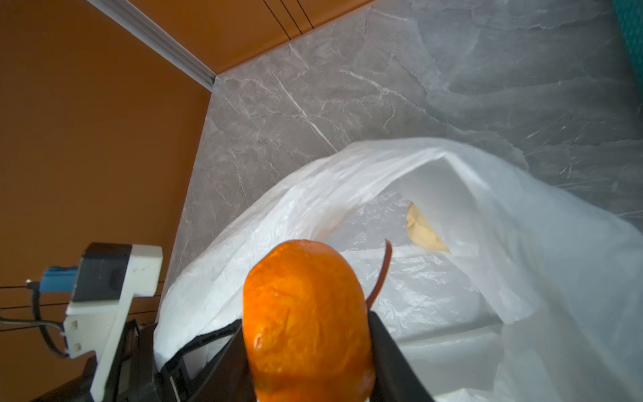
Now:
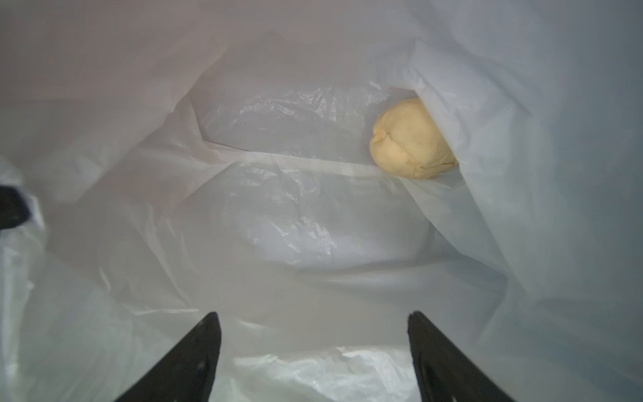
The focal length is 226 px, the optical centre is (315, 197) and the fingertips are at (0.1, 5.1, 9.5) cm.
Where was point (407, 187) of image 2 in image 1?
[449, 258]
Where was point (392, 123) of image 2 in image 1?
[416, 212]
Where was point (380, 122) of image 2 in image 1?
[409, 212]
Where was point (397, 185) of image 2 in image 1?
[440, 258]
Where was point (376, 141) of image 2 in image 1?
[410, 226]
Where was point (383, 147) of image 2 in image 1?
[415, 230]
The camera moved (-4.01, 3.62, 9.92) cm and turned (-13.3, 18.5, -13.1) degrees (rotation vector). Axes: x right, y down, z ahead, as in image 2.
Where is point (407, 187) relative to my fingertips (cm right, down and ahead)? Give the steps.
In image 1: (449, 258)
Lens distortion: small
Corrected for the turn = (449, 258) rotated by (13.3, -18.5, 13.1) degrees = (352, 217)
Parallax in x = 352 - 407 = -55 px
Pixels from centre = 352 - 315 = 37 px
Depth = (focal length * move right - pixels from centre * move ahead) / parallax = (226 * (-4.01) - 37 * 9.92) / (-55) = (-906.26 - 367.04) / (-55) = -1273.3 / (-55) = 23.2 cm
Right of the camera: about 9.5 cm
Down from the camera: about -0.9 cm
From the fingertips = (right, down, depth) - fingertips = (9.5, -0.9, 23.2) - (0.1, 5.1, 9.5) = (9.4, -6.0, 13.7) cm
Between the fingers? no
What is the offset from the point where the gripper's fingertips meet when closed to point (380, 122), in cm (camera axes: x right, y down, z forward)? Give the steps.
In image 1: (409, 212)
Lens distortion: small, but non-square pixels can throw off triangulation
Depth: about 21.3 cm
Right of the camera: about 6.2 cm
Down from the camera: about -6.6 cm
From the fingertips = (right, down, depth) - fingertips = (6.2, -6.6, 21.3) - (0.1, 5.1, 9.5) = (6.1, -11.7, 11.8) cm
Between the fingers? no
